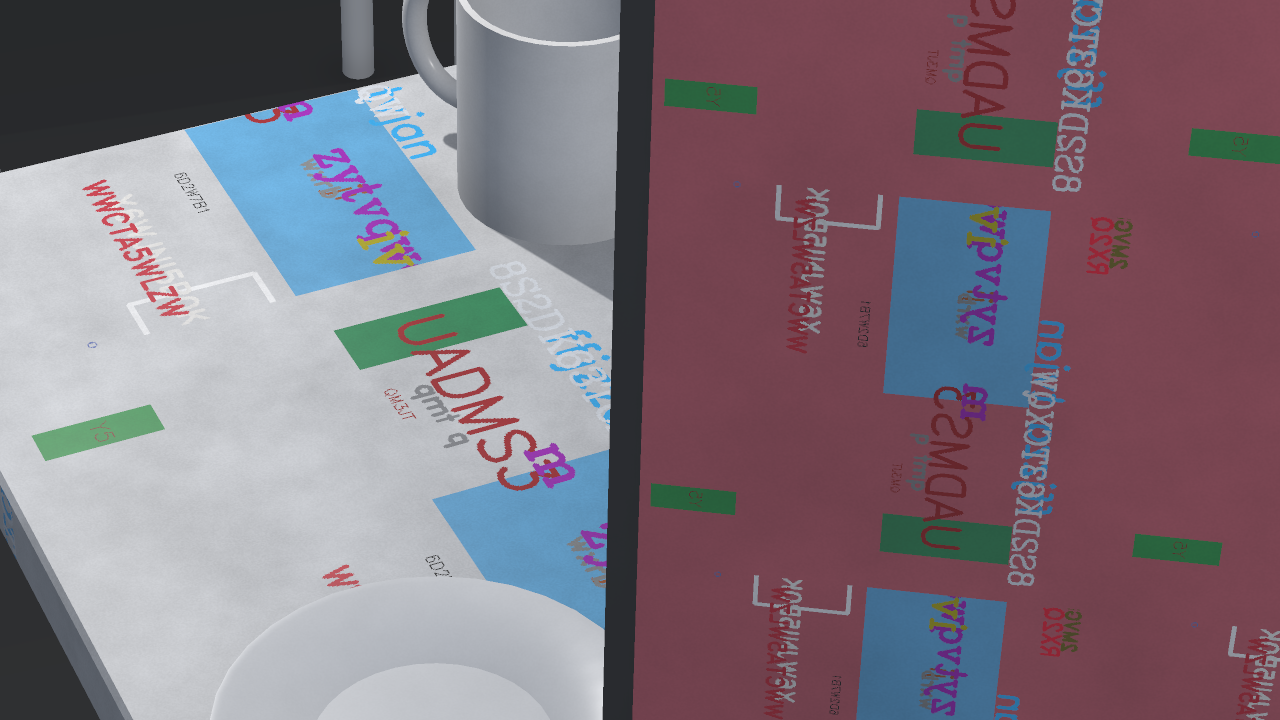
<question>Tell me if the spot at pixel (x=597, y=653) is nearer to the camera than 80 centimeters. Answer in JSON.</question>
<answer>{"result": false}</answer>
<question>quick check: the spot at pixel (x=1164, y=586) or the spot at pixel (x=313, y=605) closer to cam? Answer in JSON.</question>
<answer>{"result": "spot at pixel (x=1164, y=586)"}</answer>
<question>Range to the spot at pixel (x=402, y=66)? In centimetres, please. Answer in JSON.</question>
<answer>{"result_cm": 327}</answer>
<question>How much distance separates the camera from the spot at pixel (x=1070, y=14)? In centimetres, please. Answer in JSON.</question>
<answer>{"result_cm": 93}</answer>
<question>Which is more close to camera, the spot at pixel (x=828, y=249) or the spot at pixel (x=42, y=585)? Answer in JSON.</question>
<answer>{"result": "spot at pixel (x=828, y=249)"}</answer>
<question>For the log: distance between the spot at pixel (x=597, y=653) and the spot at pixel (x=402, y=66)? In centimetres, please. Answer in JSON.</question>
<answer>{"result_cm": 206}</answer>
<question>How far apart are the spot at pixel (x=1070, y=14) and the spot at pixel (x=313, y=605) in real space, point to point? In centimetres, please. Answer in JSON.</question>
<answer>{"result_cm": 44}</answer>
